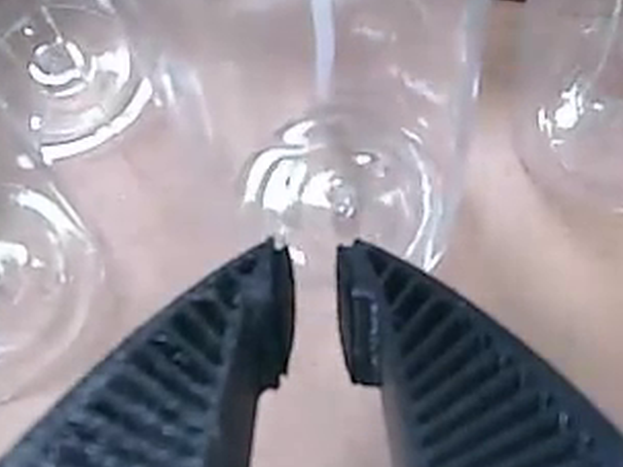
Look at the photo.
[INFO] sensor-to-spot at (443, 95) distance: 16.9 cm
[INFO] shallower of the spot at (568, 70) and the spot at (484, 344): The spot at (484, 344)
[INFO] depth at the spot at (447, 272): 16.1 cm
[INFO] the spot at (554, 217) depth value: 16.3 cm
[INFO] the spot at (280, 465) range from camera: 15.5 cm
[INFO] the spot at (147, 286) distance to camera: 16.8 cm
